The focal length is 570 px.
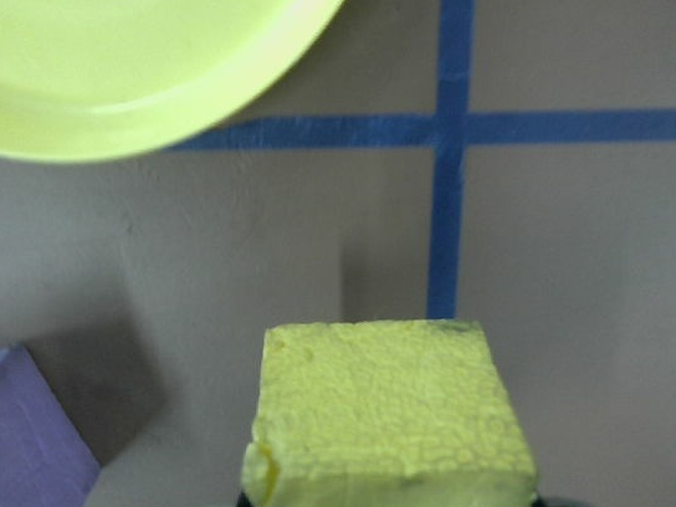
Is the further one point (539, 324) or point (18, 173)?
point (539, 324)

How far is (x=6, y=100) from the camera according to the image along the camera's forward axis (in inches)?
7.21

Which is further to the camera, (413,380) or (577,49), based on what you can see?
(577,49)

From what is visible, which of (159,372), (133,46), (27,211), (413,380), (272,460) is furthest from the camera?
(159,372)

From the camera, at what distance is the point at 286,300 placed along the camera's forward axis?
21.3cm

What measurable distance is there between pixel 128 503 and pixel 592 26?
0.826 ft

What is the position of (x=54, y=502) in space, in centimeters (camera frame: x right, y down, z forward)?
(-9.9, 8.7, 19.9)

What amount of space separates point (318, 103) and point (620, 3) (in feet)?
0.331

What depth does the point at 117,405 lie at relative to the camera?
225 mm

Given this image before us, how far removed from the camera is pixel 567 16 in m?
0.183

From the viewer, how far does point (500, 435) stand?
116mm

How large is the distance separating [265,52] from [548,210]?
111 millimetres

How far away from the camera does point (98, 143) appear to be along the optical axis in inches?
7.26

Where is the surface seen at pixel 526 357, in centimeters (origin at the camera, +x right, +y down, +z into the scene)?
(7.2, 4.0, 22.1)

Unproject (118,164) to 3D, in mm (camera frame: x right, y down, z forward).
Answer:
(-75, -30, 195)

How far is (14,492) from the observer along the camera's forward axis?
0.184 m

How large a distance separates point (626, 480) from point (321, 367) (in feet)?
0.573

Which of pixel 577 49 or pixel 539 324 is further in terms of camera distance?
pixel 539 324

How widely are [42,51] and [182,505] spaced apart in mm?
182

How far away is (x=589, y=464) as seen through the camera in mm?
237

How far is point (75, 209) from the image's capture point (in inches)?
7.89

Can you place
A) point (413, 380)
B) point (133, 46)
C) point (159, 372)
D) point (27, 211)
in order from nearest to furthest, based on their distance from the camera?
point (413, 380)
point (133, 46)
point (27, 211)
point (159, 372)
